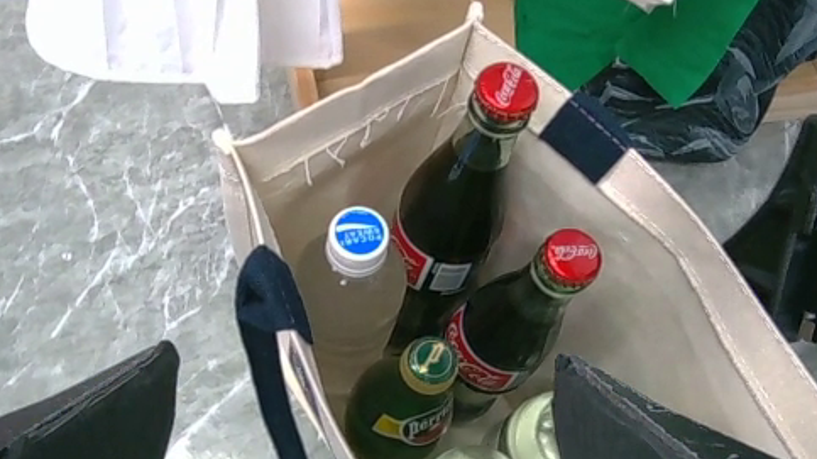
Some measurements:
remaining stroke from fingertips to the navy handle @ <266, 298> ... 7.6 centimetres.
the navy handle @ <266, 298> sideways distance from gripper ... Left by 4.3 centimetres.
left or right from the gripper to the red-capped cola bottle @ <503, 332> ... Right.
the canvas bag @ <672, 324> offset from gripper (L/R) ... Right by 15.2 centimetres.
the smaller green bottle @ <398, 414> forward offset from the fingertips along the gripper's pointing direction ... 10.0 centimetres.
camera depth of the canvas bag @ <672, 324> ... 34.5 centimetres.
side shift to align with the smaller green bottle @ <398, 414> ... Right by 0.9 centimetres.
